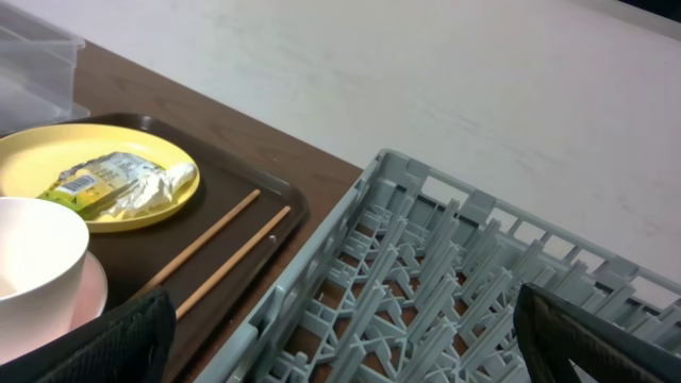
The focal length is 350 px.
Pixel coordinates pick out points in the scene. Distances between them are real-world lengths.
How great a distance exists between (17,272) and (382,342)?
0.261m

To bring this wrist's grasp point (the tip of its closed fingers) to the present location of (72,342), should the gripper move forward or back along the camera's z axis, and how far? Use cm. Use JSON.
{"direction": "back", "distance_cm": 2.8}

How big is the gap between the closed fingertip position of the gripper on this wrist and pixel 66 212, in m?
0.191

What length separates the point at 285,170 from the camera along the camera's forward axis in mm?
525

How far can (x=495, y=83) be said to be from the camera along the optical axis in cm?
52.0

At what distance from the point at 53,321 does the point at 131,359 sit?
5.68 inches

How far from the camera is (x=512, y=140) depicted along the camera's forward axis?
541mm

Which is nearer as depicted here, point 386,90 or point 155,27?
point 386,90

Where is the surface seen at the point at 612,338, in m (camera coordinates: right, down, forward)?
(0.051, 0.028, 0.064)

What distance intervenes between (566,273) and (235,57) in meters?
0.612

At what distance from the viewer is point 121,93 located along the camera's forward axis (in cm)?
55.4

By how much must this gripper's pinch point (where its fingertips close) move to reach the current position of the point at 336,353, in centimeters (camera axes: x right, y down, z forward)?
(0.0, 9.2, 17.1)

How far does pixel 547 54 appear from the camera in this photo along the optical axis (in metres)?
0.489

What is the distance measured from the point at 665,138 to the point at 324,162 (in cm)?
50.1

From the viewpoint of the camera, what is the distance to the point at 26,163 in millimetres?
339

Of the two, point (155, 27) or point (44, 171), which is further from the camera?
point (155, 27)

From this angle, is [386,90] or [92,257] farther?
[386,90]

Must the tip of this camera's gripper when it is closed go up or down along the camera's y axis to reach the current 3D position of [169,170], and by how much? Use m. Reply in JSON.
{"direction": "up", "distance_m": 0.056}

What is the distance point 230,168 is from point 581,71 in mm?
509

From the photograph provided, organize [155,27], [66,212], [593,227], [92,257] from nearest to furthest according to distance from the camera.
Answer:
[66,212], [92,257], [593,227], [155,27]

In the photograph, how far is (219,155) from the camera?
46.8cm

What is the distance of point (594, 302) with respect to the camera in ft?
1.395

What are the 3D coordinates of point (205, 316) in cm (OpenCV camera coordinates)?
(-10.3, 10.0, 27.1)

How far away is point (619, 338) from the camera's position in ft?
0.209

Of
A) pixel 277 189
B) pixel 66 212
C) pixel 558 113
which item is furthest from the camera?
pixel 558 113

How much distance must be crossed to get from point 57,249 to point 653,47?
0.682 metres

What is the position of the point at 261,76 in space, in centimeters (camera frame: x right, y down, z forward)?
(-13.7, -20.5, 62.0)
